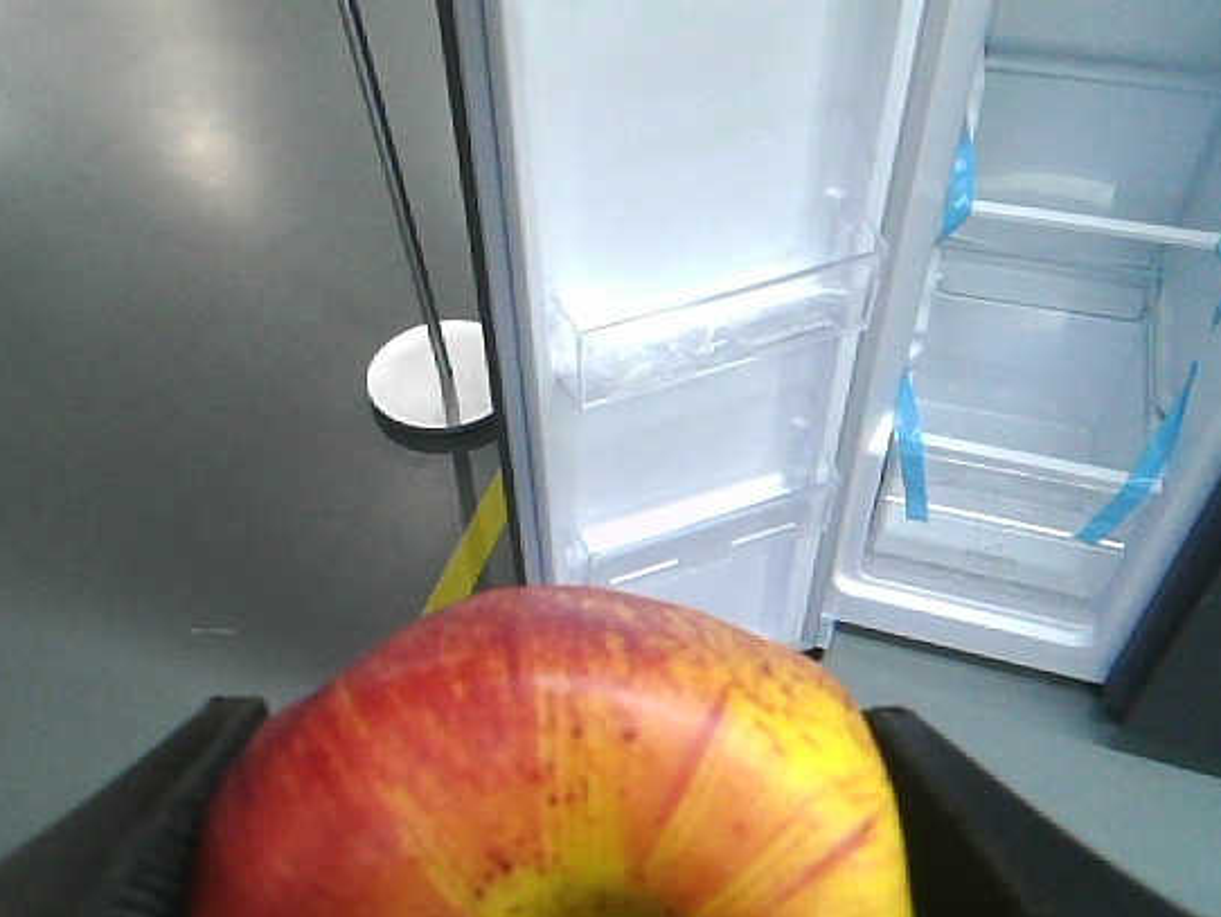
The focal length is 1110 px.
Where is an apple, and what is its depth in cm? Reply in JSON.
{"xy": [557, 837], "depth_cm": 8.8}
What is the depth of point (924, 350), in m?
1.607
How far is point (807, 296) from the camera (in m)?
0.953
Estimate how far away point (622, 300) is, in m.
0.924
